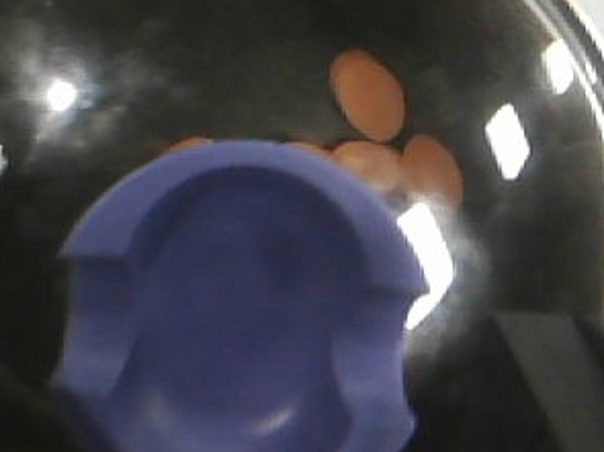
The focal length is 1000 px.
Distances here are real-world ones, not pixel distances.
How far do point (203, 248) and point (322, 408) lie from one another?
0.104ft

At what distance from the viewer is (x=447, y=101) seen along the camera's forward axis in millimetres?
263

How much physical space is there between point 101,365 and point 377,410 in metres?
0.043

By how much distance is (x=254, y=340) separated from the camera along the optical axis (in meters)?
0.158

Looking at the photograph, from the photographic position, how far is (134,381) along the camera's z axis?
0.155 meters

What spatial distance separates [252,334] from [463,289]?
0.128 m

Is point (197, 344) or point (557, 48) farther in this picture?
point (557, 48)

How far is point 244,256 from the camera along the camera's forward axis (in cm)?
15.3

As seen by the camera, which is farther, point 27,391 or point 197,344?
point 27,391

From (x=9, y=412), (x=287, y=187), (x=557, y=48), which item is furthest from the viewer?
(x=9, y=412)

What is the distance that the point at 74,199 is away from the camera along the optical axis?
0.275 m

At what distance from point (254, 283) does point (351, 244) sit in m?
0.016

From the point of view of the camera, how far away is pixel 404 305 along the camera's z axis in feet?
0.512

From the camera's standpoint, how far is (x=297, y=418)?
0.526 ft

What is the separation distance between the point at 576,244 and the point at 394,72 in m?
0.069

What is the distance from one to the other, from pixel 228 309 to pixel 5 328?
138 millimetres

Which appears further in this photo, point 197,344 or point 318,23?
point 318,23

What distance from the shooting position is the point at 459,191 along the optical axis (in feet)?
0.897

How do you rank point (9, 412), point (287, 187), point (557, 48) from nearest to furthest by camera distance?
point (287, 187)
point (557, 48)
point (9, 412)

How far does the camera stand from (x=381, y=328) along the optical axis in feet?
0.517

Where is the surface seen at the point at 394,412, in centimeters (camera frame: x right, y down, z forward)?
(1.4, 2.8, 16.1)

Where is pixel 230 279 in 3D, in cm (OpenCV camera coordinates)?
(-1.1, 0.8, 15.4)

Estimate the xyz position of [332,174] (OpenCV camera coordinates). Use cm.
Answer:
(0.5, -0.8, 15.1)
